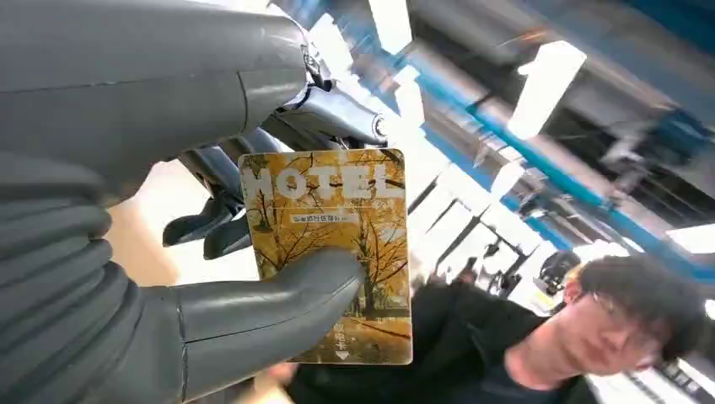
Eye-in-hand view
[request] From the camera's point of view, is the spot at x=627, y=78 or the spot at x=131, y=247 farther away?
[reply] Of the spot at x=131, y=247 and the spot at x=627, y=78, the more distant from the viewpoint is the spot at x=627, y=78.
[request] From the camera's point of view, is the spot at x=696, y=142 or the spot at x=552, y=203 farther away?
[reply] Of the spot at x=552, y=203 and the spot at x=696, y=142, the more distant from the viewpoint is the spot at x=552, y=203.
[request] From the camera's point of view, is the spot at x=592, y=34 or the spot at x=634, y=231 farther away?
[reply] Of the spot at x=634, y=231 and the spot at x=592, y=34, the more distant from the viewpoint is the spot at x=634, y=231.
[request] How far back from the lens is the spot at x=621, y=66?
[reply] From the lens, the spot at x=621, y=66 is about 1.94 metres away.
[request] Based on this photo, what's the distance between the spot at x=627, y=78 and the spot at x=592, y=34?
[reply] Between the spot at x=627, y=78 and the spot at x=592, y=34, the distance is 0.32 metres.
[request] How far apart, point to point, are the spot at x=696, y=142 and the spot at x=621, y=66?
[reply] A straight line from the spot at x=696, y=142 to the spot at x=621, y=66 would be 0.57 metres long.
